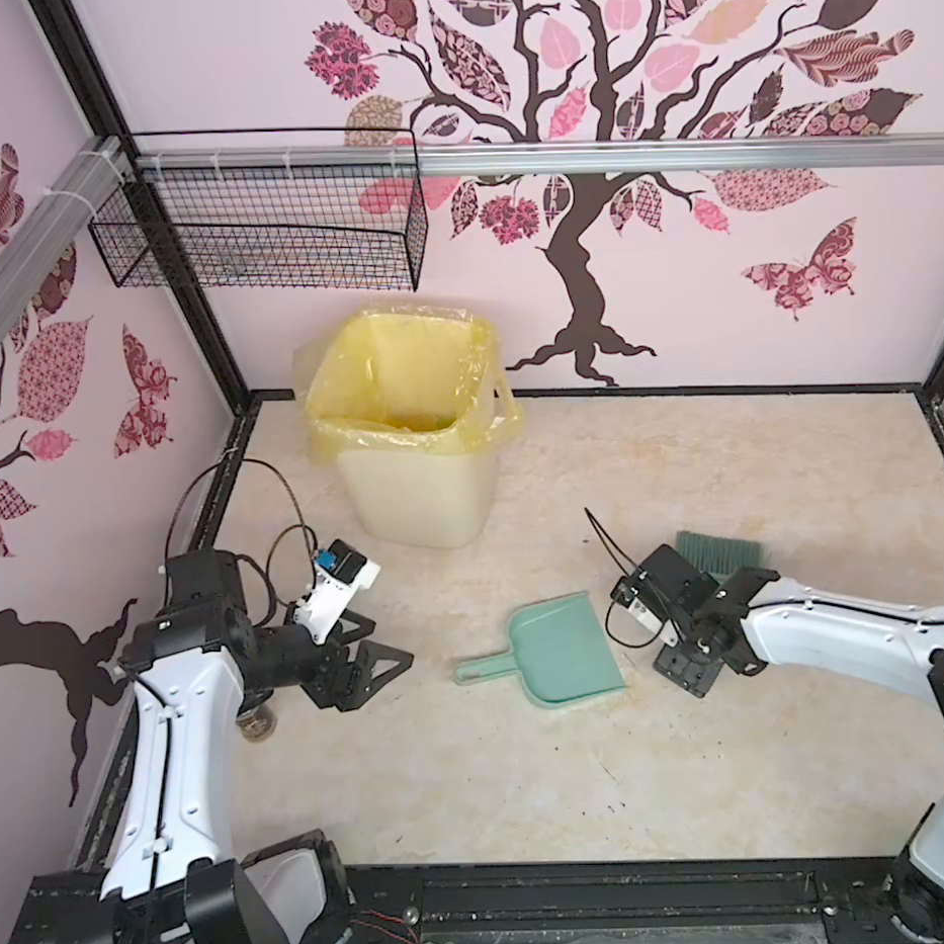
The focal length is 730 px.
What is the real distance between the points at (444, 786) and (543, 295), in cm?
71.1
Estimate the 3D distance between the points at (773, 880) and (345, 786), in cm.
48.8
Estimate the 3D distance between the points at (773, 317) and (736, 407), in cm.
15.6
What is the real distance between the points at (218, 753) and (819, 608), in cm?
45.6
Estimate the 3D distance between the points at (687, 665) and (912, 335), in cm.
74.7
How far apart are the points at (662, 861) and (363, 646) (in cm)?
40.1
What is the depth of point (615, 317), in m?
1.19
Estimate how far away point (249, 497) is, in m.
1.10
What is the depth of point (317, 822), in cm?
82.1
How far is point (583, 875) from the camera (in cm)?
79.2
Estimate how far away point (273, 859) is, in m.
0.65
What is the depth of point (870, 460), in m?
1.15
